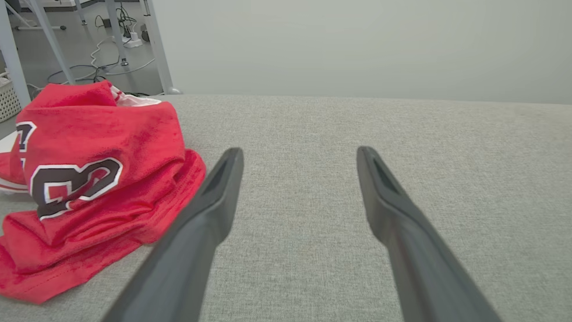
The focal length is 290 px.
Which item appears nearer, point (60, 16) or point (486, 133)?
point (486, 133)

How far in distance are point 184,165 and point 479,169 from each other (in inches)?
12.13

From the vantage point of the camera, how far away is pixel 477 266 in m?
0.225

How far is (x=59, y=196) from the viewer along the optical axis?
0.685ft

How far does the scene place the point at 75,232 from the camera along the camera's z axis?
0.220 meters

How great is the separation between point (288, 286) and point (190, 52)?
611mm

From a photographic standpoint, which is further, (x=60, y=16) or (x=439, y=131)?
(x=60, y=16)

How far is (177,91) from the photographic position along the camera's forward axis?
73.1 centimetres

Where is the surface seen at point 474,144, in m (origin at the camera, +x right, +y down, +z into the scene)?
(0.228, -0.021, 0.339)

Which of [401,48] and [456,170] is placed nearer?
[456,170]

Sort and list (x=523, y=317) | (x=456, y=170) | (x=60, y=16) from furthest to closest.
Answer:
(x=60, y=16), (x=456, y=170), (x=523, y=317)

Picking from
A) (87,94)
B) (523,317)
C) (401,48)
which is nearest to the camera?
(523,317)

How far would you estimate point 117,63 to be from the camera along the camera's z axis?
1512 millimetres

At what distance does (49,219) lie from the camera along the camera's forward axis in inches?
8.49

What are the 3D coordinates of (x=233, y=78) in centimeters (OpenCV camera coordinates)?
(-13.1, -20.7, 69.6)

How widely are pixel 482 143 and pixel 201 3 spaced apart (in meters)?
0.580

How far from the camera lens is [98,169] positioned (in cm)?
21.8

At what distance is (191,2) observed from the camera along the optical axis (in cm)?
58.2

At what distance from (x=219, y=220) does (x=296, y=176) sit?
220 millimetres

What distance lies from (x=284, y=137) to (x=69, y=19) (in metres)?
2.768

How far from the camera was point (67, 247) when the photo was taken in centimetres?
21.0

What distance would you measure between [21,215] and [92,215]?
1.99 inches

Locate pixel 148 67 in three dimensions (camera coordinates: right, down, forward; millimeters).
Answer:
(-731, -499, 1474)
